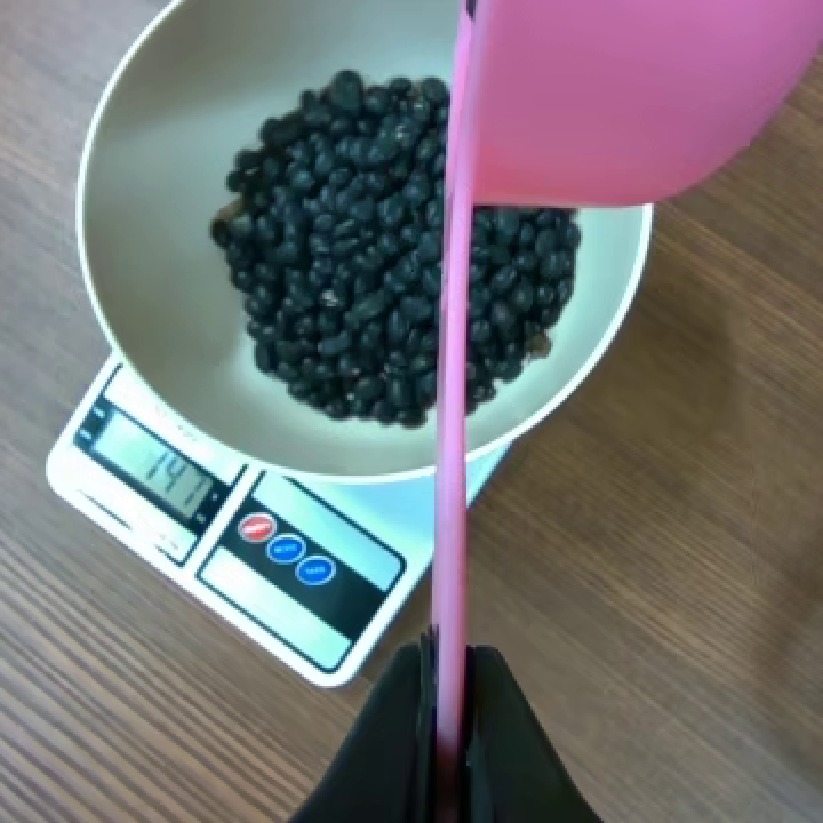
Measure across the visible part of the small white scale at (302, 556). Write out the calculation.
Physical size ≈ 15.2 cm
Edge pixels: (91, 388), (404, 602)
Size in pixels = √((404 − 91)² + (602 − 388)²) = 379 px
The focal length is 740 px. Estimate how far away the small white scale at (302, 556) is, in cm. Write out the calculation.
Distance from the camera = focal length × physical size ÷ size in pixels = 740 × 15.2 ÷ 379 = 29.7 cm
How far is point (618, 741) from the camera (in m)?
0.292
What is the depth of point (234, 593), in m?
0.289
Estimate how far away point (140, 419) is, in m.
0.295
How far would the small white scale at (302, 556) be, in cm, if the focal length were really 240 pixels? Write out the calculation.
Distance from the camera = focal length × physical size ÷ size in pixels = 240 × 15.2 ÷ 379 = 9.6 cm
